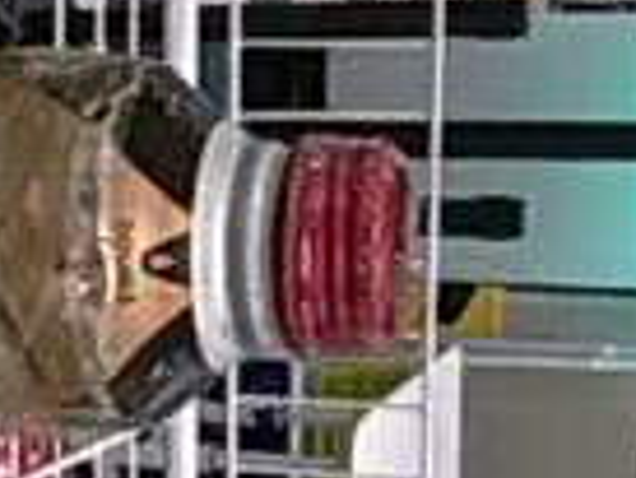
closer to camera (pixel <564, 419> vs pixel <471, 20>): pixel <471, 20>
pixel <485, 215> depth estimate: 1.56 metres
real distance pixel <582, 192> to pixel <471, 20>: 0.60 metres
